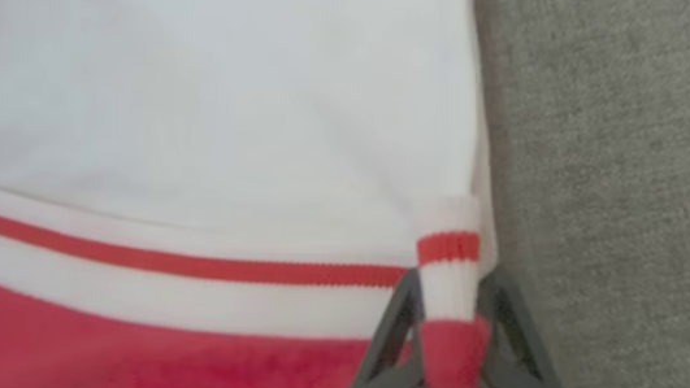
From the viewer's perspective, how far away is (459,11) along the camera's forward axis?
0.116m

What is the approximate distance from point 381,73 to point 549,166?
36mm

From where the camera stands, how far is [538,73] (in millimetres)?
110

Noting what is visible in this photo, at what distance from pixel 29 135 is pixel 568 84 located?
0.361 feet

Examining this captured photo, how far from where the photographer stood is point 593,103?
105 mm

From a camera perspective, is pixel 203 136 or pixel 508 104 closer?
pixel 508 104

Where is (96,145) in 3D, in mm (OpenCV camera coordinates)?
(-49, -9, 140)

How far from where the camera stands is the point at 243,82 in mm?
131

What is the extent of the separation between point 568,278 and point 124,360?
0.282ft

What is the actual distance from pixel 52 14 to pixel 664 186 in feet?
0.421

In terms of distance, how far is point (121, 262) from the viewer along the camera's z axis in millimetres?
134

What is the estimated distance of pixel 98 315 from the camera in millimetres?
133

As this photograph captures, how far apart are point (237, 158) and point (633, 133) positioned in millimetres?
73

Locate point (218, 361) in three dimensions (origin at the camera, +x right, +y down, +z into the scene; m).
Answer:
(-0.023, 0.031, 0.122)

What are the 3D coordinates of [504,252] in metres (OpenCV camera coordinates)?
(0.027, 0.010, 0.104)

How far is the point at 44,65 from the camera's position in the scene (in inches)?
5.82

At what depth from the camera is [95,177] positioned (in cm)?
14.0

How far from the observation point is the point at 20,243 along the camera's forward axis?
0.143m

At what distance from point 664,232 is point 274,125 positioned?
0.074m
